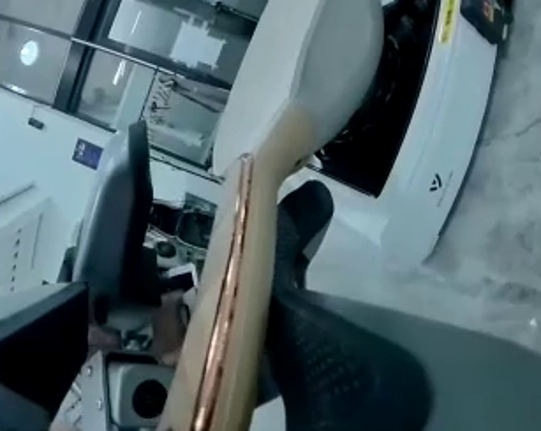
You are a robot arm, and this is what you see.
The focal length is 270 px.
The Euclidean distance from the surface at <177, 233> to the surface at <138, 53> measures 1.93 m.
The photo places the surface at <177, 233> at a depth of 2.11 m.
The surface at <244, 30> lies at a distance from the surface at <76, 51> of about 1.87 m.
